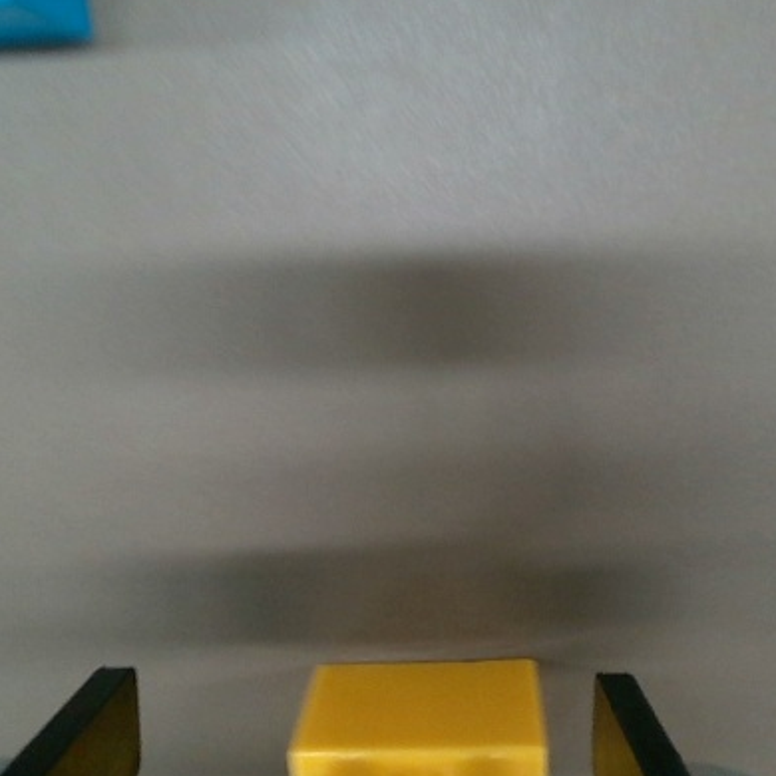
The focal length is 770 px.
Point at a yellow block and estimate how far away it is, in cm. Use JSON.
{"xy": [414, 757], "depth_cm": 19.0}
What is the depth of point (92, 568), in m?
0.216
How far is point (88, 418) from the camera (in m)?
0.206
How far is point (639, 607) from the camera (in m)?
0.214
